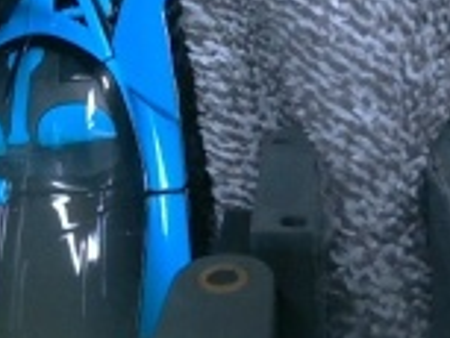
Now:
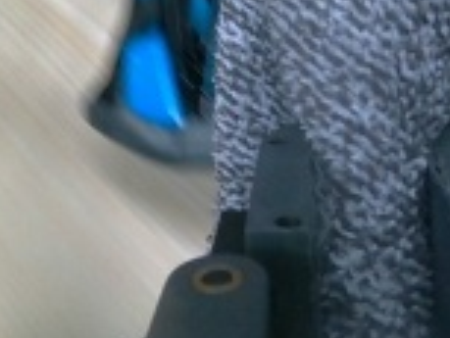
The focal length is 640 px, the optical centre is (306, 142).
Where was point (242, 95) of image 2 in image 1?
moved
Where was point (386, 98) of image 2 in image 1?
moved
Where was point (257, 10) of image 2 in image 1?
moved
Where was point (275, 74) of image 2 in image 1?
moved
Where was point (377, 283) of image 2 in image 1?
moved
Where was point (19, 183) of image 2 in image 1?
out of view
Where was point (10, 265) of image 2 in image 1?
out of view
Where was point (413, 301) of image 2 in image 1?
moved
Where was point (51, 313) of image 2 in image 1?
out of view
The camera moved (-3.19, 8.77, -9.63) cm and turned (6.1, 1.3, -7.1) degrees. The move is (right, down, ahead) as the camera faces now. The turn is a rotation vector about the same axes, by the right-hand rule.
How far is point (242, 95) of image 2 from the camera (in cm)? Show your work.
Match in image 1: it moved, so can't triangulate
Estimated depth ≈ 9.8 cm
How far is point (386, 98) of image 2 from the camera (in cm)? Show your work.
Match in image 1: it moved, so can't triangulate
Estimated depth ≈ 9.1 cm
